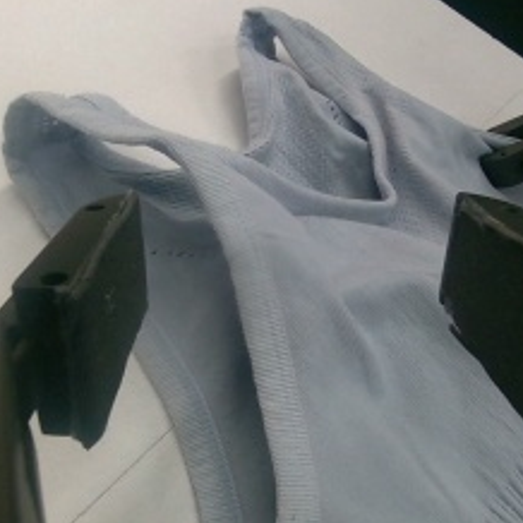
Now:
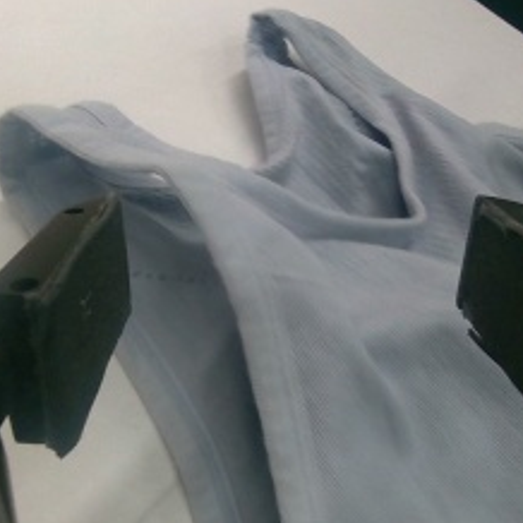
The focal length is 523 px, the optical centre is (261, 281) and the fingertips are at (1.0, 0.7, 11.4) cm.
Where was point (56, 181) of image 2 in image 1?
[55, 164]
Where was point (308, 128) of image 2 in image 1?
[290, 117]
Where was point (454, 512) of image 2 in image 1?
[421, 447]
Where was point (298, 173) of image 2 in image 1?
[278, 157]
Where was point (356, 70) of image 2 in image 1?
[339, 67]
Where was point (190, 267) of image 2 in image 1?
[180, 242]
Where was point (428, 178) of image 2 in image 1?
[399, 166]
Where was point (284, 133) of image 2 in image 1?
[266, 119]
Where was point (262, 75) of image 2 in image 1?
[250, 65]
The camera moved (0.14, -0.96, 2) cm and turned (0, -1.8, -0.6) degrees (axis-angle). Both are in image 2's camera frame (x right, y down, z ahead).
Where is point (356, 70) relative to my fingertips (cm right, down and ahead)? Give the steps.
In image 1: (339, 67)
Lens distortion: small
Corrected for the turn = (339, 67) rotated by (0, 1.8, 0.6) degrees = (358, 67)
Parallax in y = 67 − 70 = -3 px, too small to triangulate
Depth by eye ≈ 27.1 cm
Right of the camera = (x − centre x) × depth ÷ focal length = (356 − 261) × 27.1 ÷ 523 = 4.9 cm
Down from the camera = (y − centre y) × depth ÷ focal length = (70 − 281) × 27.1 ÷ 523 = -10.9 cm
Offset = (right, down, depth) − fingertips = (4.9, -10.9, 27.1) − (1.0, 0.7, 11.4) = (3.9, -11.6, 15.7) cm
Would closing now pinch that exact spot? no
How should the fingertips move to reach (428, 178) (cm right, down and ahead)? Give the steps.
In image 1: (399, 166)
Lens distortion: small
Corrected for the turn = (399, 166) rotated by (0, 1.8, 0.6) degrees = (418, 167)
Parallax in y = 167 − 178 = -11 px
Pixels from centre = 167 − 281 = -114 px
Depth = (focal length × move down − pixels from centre × move ahead) ÷ parallax = (523 × (-0.96) − (-114) × 2) ÷ (-11) = (-502.08 − (-228)) ÷ (-11) = -274.08 ÷ (-11) = 24.9 cm
Right of the camera = (x − centre x) × depth ÷ focal length = (428 − 261) × 24.9 ÷ 523 = 8.0 cm
Down from the camera = (y − centre y) × depth ÷ focal length = (178 − 281) × 24.9 ÷ 523 = -4.9 cm
Offset = (right, down, depth) − fingertips = (8.0, -4.9, 24.9) − (1.0, 0.7, 11.4) = (7.0, -5.6, 13.5) cm
Would closing now pinch that exact spot? no
